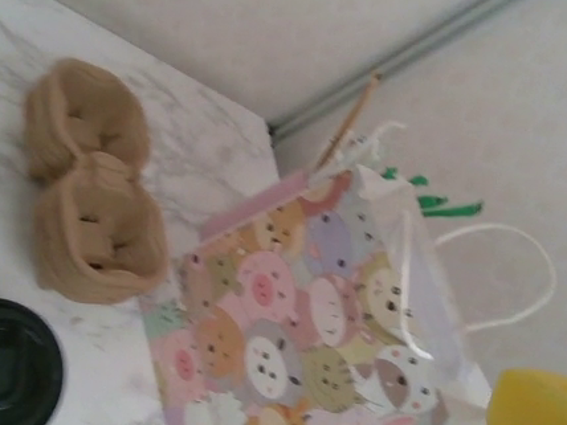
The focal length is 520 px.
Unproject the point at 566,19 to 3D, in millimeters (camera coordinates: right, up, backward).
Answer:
(382, 262, -754)

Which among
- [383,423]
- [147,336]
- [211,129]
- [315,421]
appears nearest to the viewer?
[383,423]

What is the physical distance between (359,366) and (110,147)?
306 millimetres

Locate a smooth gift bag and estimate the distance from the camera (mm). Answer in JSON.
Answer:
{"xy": [321, 351], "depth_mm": 393}

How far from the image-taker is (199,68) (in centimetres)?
79.9

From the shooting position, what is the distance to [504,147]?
763 millimetres

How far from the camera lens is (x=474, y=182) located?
77.6 centimetres

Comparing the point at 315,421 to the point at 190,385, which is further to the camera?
the point at 190,385

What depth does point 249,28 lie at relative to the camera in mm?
752

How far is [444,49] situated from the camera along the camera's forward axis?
84.4 centimetres

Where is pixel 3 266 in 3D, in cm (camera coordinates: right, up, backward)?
(-23.4, -4.5, -40.8)

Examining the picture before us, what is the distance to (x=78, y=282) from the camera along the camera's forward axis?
1.257 ft

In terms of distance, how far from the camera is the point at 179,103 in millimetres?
727

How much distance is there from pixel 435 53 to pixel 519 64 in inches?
5.08

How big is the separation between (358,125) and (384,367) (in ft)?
1.957

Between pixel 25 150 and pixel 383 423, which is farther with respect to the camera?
pixel 25 150

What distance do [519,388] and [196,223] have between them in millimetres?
579

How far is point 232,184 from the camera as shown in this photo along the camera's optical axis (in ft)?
2.486
